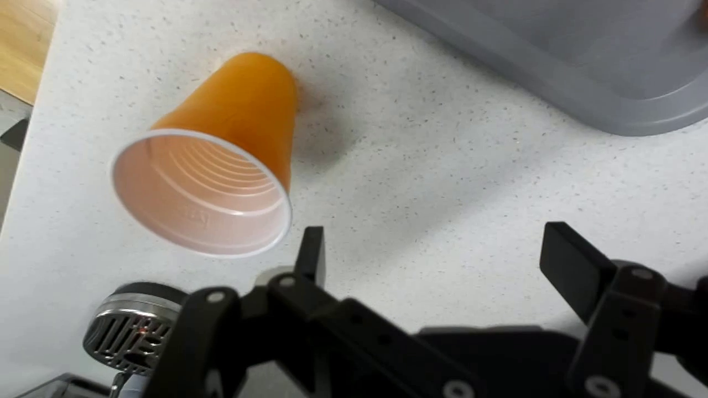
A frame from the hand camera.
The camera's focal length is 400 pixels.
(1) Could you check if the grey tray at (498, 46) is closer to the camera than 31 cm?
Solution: yes
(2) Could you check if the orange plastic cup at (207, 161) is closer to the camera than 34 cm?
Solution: yes
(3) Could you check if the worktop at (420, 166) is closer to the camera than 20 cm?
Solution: no
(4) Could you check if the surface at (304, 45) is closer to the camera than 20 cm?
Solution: no
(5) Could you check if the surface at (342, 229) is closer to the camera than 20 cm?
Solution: no
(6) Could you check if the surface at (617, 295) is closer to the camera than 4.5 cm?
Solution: no
